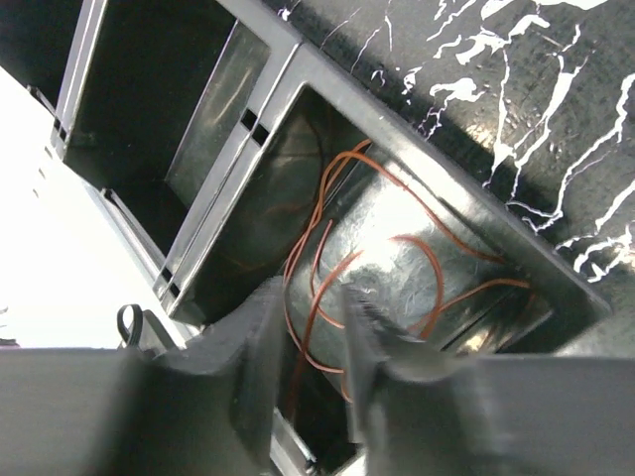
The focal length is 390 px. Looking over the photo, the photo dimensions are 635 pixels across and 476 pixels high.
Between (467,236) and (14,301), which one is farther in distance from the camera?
(14,301)

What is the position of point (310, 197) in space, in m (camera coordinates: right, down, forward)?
(-0.005, -0.023, 0.203)

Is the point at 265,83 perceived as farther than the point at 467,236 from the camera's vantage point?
No

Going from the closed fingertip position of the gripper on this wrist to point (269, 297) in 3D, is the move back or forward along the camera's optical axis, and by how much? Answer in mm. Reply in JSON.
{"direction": "back", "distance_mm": 28}

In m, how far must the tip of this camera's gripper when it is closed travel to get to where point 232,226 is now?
0.049

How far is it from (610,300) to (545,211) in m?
0.044

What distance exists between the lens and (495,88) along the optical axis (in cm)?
16.9

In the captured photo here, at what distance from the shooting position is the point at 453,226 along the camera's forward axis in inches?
7.31

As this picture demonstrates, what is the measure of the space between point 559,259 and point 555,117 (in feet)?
0.294

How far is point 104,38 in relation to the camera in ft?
0.634

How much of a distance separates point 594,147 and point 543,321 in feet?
0.309

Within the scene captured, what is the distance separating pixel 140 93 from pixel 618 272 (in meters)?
0.261

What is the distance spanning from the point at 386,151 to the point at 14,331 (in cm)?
60.9

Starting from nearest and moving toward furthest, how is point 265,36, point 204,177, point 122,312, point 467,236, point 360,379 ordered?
point 360,379 → point 265,36 → point 467,236 → point 204,177 → point 122,312

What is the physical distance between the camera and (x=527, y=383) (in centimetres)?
3.3

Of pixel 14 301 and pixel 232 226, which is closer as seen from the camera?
pixel 232 226

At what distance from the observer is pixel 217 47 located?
0.797 feet

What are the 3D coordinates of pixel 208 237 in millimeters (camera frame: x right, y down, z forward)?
(-48, -2, 168)

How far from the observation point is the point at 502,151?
17.1cm

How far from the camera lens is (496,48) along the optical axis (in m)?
0.167

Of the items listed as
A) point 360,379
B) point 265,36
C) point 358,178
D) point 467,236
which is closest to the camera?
point 360,379

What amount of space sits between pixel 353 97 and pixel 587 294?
0.085 meters

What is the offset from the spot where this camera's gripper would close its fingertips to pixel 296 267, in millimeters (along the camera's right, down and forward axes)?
(-12, -3, 91)

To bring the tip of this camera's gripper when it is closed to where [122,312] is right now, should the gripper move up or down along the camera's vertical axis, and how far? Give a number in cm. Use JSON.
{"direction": "down", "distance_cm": 4.4}

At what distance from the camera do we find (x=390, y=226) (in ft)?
0.669

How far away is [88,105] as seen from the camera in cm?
21.3

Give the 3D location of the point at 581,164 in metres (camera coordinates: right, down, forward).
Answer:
(0.107, -0.032, 0.156)
